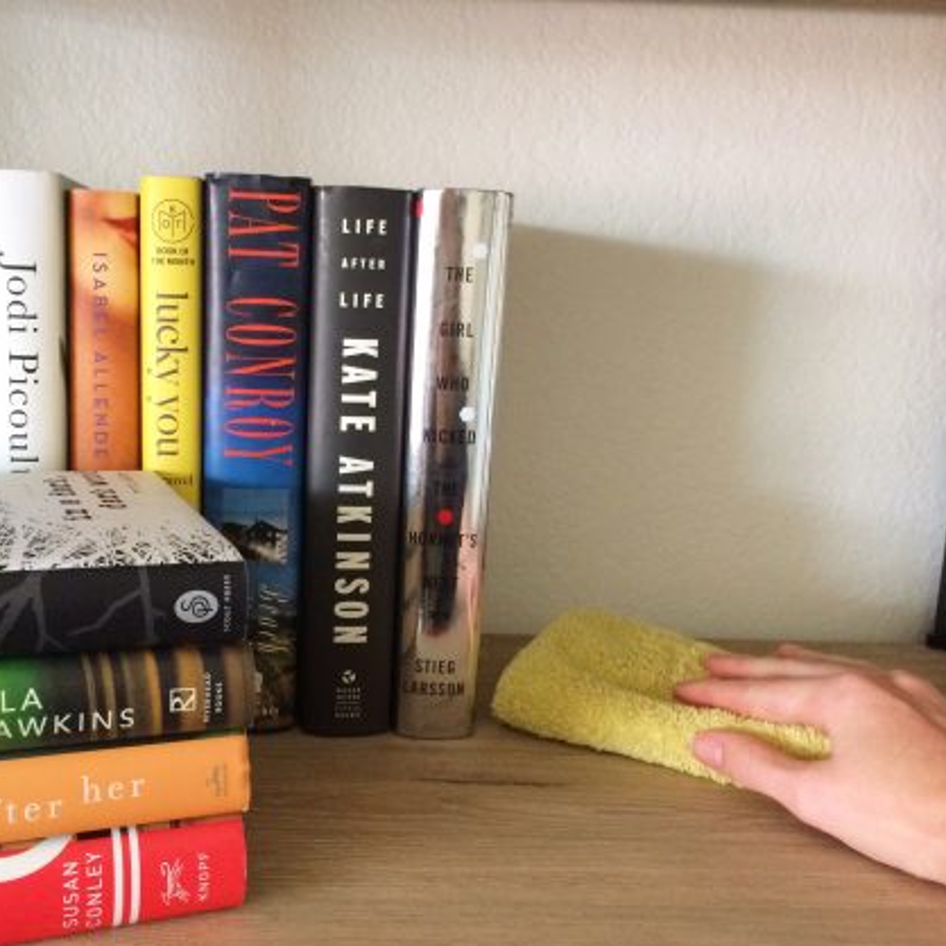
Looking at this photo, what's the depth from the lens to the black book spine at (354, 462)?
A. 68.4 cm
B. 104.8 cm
A
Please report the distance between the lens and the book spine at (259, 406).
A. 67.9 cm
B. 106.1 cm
A
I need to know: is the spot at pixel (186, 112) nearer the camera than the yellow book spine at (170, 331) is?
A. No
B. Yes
A
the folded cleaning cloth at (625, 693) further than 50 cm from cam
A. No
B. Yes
B
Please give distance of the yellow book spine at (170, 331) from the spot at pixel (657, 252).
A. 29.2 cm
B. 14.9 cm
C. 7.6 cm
A
